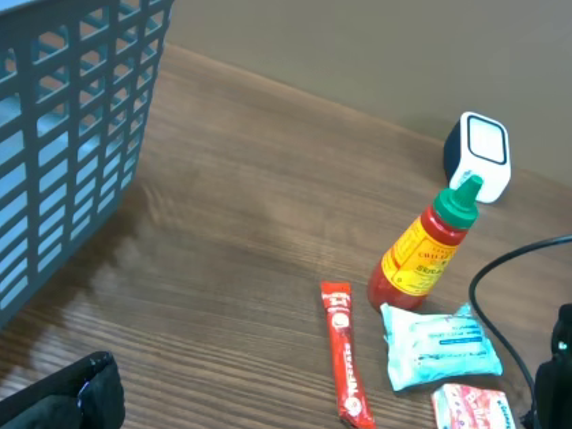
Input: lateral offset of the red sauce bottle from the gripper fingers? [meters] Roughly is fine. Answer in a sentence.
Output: For the fingers to line up with the red sauce bottle, the hand should shift 0.08 metres right.
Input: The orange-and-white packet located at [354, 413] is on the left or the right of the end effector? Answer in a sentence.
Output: Relative to the gripper, the orange-and-white packet located at [354, 413] is on the right.
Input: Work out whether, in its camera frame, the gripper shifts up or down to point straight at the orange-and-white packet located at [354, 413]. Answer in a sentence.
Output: To aim directly at the orange-and-white packet located at [354, 413], the end effector must shift, in its own camera frame, down.
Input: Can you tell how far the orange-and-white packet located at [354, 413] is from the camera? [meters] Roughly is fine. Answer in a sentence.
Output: From the lens, the orange-and-white packet located at [354, 413] is about 0.38 metres away.
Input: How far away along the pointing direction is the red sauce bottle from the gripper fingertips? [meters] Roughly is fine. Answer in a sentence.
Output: For the fingertips to be even with the red sauce bottle, the arm must advance 0.30 metres.
